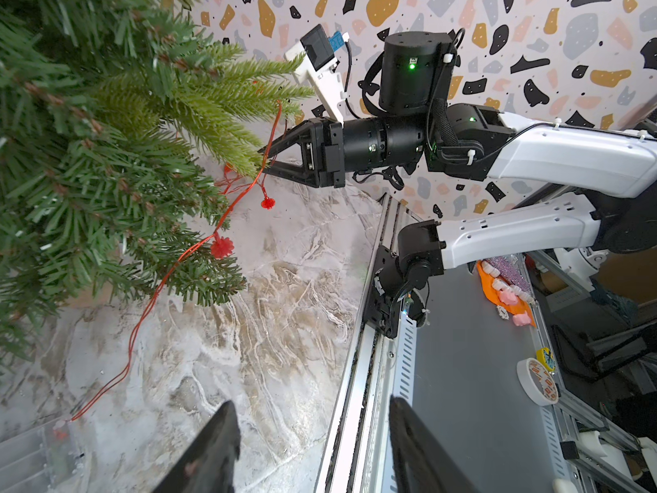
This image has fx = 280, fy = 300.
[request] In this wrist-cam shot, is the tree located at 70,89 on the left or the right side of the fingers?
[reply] left
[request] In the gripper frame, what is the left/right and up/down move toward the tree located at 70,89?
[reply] 10.7cm to the left; 9.4cm up
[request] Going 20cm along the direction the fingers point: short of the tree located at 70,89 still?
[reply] nope
